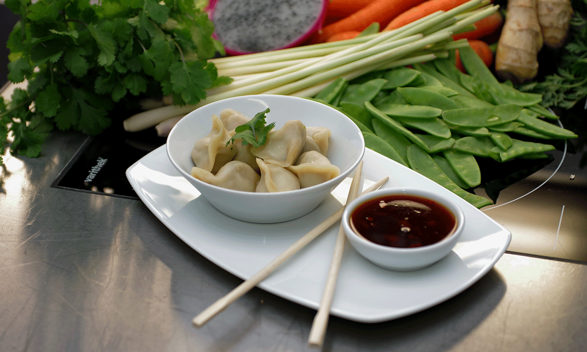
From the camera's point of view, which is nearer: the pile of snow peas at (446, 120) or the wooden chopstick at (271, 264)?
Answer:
the wooden chopstick
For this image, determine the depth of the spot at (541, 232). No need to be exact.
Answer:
398mm
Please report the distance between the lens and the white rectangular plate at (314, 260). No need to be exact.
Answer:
331mm
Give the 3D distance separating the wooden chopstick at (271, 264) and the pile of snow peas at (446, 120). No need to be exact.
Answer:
251mm
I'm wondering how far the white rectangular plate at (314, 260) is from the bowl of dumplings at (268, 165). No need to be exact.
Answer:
73mm
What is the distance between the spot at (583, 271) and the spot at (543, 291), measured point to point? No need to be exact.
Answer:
40mm
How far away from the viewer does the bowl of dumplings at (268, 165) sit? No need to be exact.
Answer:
359mm
